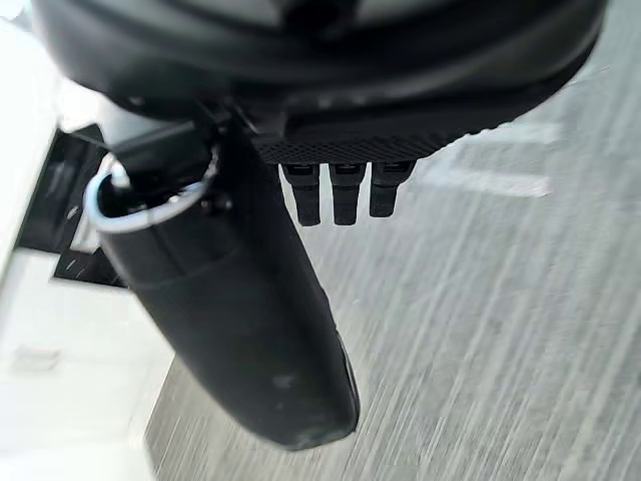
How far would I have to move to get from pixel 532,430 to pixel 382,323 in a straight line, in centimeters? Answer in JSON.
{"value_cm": 33.0}
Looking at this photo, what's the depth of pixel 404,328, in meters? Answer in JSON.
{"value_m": 0.684}
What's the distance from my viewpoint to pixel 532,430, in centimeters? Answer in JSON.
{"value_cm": 50.2}
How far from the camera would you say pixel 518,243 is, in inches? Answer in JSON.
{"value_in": 22.7}
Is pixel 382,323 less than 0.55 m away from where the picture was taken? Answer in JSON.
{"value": false}
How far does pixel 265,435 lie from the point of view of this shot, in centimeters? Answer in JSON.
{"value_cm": 7.8}
